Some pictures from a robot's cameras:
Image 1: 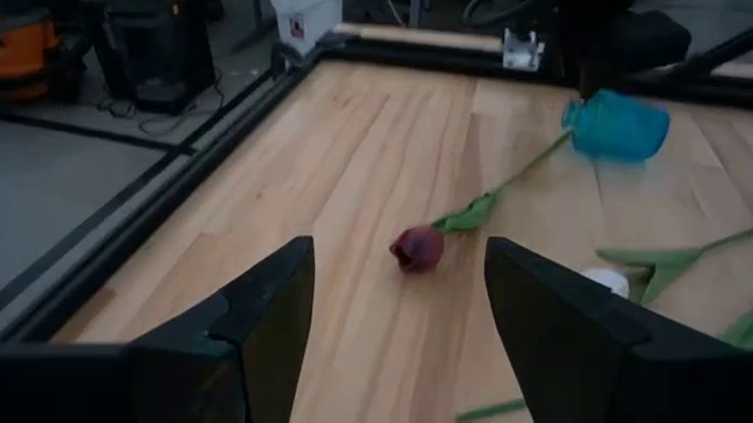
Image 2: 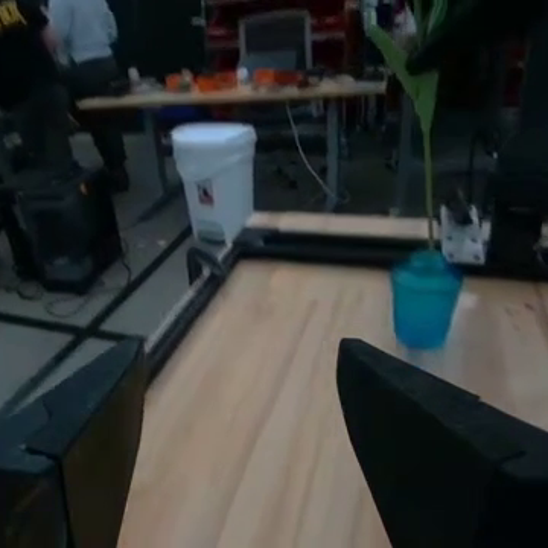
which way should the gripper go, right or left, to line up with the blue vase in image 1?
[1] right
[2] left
[1]
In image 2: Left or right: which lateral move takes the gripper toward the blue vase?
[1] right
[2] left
[1]
